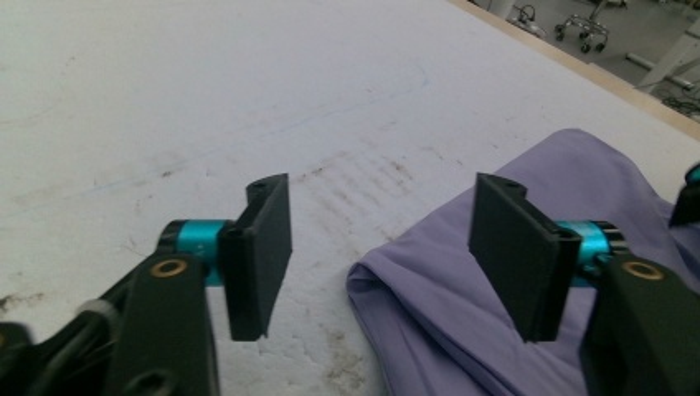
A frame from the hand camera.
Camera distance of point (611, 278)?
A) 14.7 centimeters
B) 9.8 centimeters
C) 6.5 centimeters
C

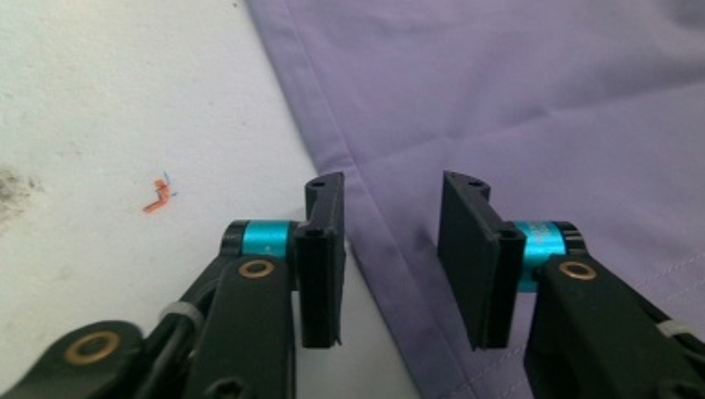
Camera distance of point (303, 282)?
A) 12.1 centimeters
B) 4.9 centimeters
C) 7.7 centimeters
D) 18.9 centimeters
C

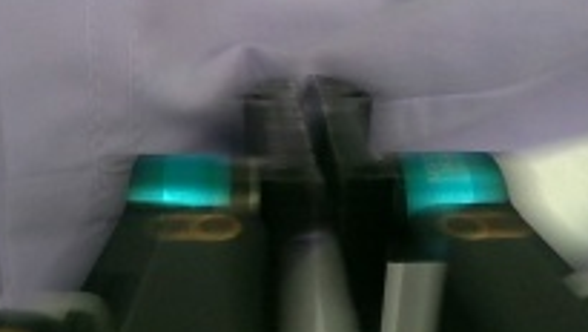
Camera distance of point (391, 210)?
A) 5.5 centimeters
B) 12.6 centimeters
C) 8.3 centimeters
C

